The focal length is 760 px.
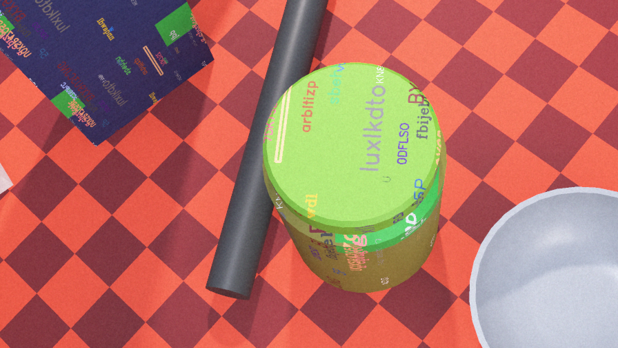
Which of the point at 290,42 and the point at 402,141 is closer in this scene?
the point at 402,141

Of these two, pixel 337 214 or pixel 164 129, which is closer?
pixel 337 214

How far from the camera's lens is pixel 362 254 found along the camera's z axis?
1.090 ft

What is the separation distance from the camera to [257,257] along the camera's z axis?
0.411 meters

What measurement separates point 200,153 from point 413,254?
0.502 feet

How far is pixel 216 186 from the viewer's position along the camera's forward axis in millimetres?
447

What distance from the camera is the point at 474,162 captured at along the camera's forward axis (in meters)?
0.433

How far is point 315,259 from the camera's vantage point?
0.366m

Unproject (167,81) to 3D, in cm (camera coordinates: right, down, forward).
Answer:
(-8.5, -5.6, 46.0)

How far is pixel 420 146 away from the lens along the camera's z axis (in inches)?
12.26

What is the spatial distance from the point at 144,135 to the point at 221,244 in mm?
97

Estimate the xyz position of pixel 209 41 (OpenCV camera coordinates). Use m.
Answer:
(-0.063, -0.084, 0.482)

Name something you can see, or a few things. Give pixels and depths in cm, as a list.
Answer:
- jar (356,174): 31.0 cm

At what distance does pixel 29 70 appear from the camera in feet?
1.235

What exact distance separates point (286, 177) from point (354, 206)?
0.031 metres

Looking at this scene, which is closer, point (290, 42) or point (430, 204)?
point (430, 204)

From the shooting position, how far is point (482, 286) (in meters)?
0.388

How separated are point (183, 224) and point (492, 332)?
18.2 centimetres
